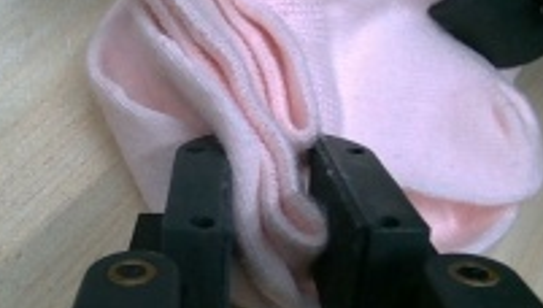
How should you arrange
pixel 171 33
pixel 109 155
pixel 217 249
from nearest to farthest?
1. pixel 217 249
2. pixel 171 33
3. pixel 109 155

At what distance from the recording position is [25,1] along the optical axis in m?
0.116

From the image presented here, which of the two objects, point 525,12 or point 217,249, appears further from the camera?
point 525,12

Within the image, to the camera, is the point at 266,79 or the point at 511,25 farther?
the point at 511,25

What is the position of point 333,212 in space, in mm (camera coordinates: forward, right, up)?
(83, 9, -8)

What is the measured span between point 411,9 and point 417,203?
0.135 feet

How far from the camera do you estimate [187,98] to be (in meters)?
0.094

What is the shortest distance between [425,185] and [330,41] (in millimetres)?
31

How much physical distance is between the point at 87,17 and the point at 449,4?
0.073 metres

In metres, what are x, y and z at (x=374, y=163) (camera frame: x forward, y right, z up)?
(0.088, 0.015, -0.001)

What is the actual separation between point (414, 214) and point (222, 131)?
32 mm

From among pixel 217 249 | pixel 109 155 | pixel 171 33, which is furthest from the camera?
pixel 109 155

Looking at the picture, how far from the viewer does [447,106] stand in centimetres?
11.4

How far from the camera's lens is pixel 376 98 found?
111 millimetres

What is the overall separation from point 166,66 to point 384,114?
0.042m

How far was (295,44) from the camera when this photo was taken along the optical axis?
0.324 ft

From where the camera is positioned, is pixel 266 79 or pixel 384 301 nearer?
pixel 384 301

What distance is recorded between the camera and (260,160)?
0.090m

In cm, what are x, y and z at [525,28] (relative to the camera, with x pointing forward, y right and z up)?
(12.0, 5.0, 2.4)

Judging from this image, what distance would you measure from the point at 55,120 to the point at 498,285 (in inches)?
3.27

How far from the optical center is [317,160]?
92 mm

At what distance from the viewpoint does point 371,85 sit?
0.366ft

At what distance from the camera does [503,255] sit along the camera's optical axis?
14.1cm
